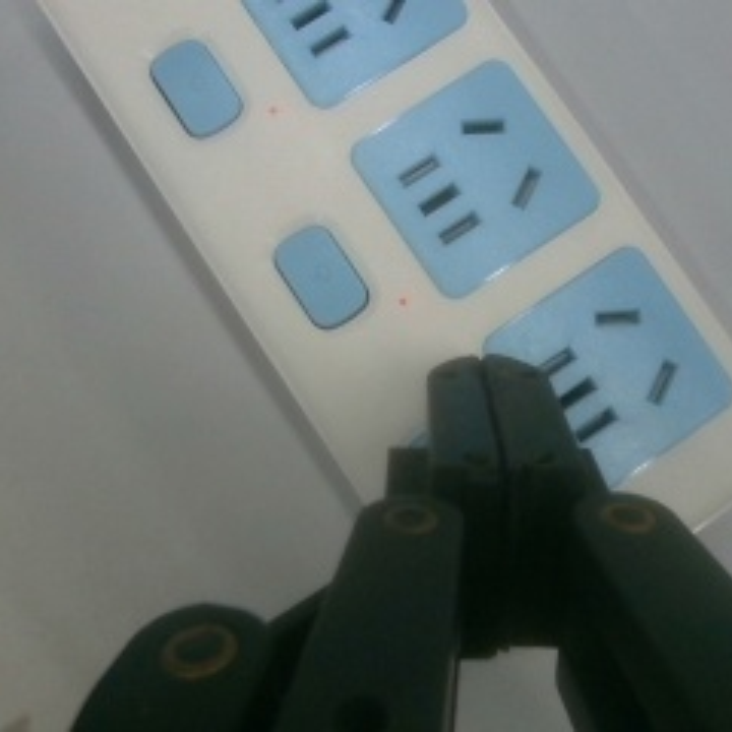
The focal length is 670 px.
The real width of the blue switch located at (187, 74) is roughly 0.01 metres.
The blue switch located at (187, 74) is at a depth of 0.12 metres.
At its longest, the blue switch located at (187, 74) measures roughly 0.02 metres.
